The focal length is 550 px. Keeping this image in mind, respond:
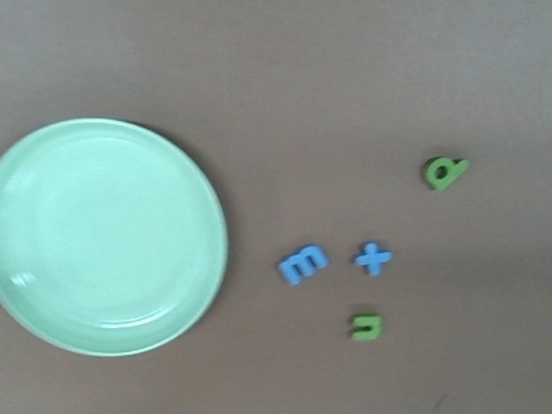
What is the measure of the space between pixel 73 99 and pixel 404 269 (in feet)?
1.03

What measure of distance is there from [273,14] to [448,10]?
0.14 metres

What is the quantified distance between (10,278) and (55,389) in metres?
0.12

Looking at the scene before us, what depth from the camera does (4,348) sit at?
1.544ft

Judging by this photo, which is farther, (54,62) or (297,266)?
(297,266)

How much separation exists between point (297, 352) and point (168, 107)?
0.802 ft

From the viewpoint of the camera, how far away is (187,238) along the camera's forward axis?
45.8 centimetres

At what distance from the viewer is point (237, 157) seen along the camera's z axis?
1.488 feet

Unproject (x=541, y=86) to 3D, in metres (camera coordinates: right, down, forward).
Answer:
(0.214, -0.097, 0.464)

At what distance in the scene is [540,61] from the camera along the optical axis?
0.46m

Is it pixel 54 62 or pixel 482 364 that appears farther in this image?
pixel 482 364

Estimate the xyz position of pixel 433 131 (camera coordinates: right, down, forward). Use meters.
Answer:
(0.128, -0.061, 0.464)

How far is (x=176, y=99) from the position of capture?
0.44 meters

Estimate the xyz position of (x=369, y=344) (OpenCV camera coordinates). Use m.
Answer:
(0.086, 0.127, 0.500)

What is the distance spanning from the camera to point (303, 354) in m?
0.50

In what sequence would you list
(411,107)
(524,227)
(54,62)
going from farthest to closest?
(524,227) → (411,107) → (54,62)

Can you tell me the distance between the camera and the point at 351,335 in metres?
0.50

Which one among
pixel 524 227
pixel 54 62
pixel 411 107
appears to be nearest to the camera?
pixel 54 62

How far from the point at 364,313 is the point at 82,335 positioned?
251mm

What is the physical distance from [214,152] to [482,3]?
0.780 ft

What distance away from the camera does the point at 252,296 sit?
0.48 meters

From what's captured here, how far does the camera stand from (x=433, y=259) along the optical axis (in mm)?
488
